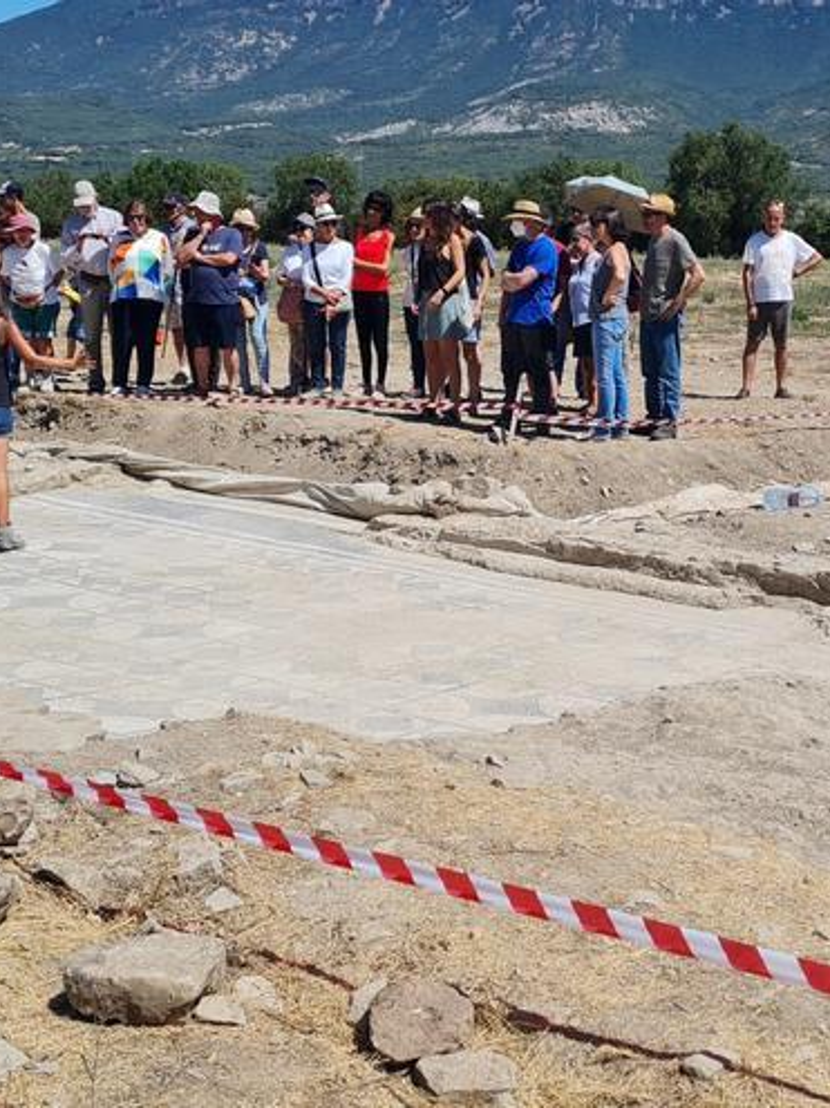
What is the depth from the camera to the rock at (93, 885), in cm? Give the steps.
Edges: (31, 872), (151, 879)
Physical size across the view ≈ 39.3 cm
Apparent size = √((151 - 31)² + (879 - 872)²) = 120 px
Focal length ≈ 1810 px
Distance = focal length · physical size / apparent size = 1810 · 39.3 / 120 = 592.8 cm
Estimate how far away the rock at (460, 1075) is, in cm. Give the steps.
Edges: (414, 1077), (518, 1077)
Physical size across the view ≈ 26.6 cm
Apparent size = 518 - 414 = 104 px
Distance = focal length · physical size / apparent size = 1810 · 26.6 / 104 = 462.9 cm
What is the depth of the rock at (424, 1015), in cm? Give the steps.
Edges: (360, 1022), (474, 1022)
Physical size across the view ≈ 30.8 cm
Apparent size = 474 - 360 = 114 px
Distance = focal length · physical size / apparent size = 1810 · 30.8 / 114 = 489.0 cm
